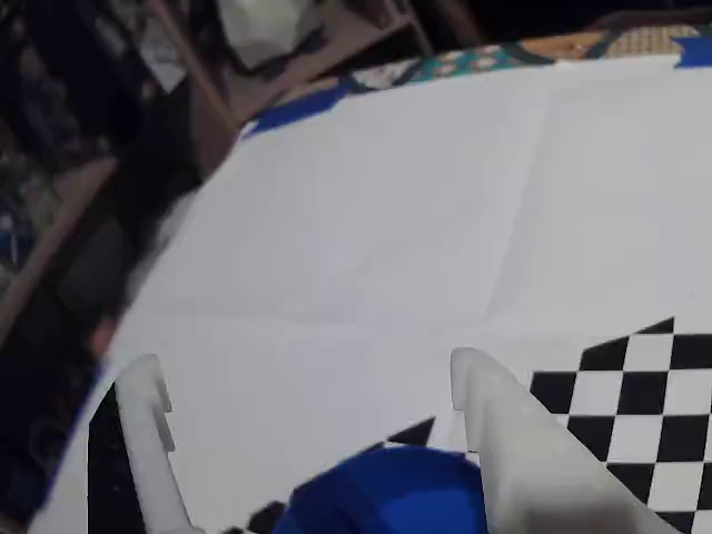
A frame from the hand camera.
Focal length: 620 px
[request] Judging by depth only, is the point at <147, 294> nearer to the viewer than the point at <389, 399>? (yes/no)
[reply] No
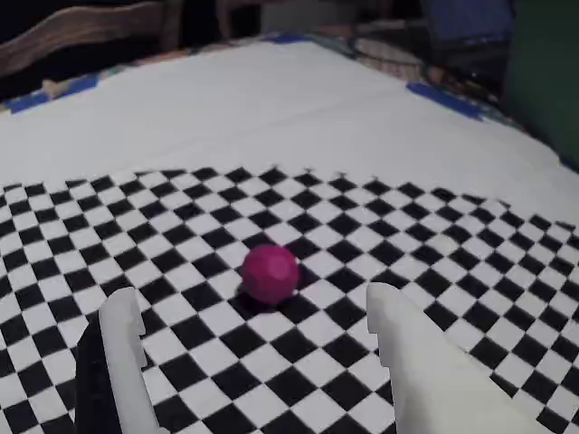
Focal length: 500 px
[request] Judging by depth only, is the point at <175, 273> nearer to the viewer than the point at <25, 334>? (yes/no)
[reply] No
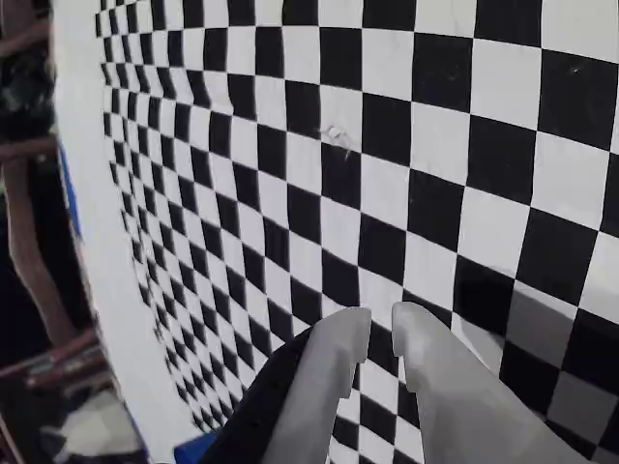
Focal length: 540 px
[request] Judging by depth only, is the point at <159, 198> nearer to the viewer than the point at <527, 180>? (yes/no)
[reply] No
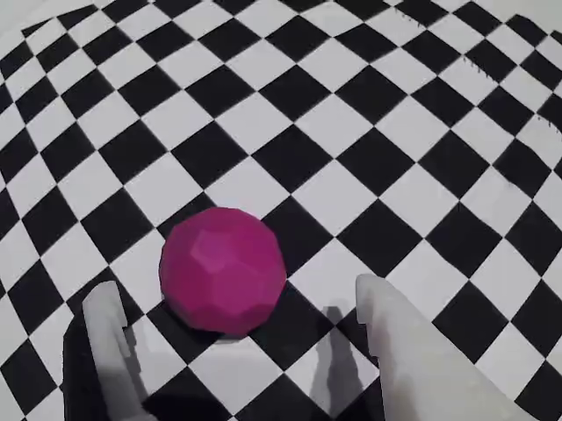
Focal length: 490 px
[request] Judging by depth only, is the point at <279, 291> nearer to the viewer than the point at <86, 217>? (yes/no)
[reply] Yes
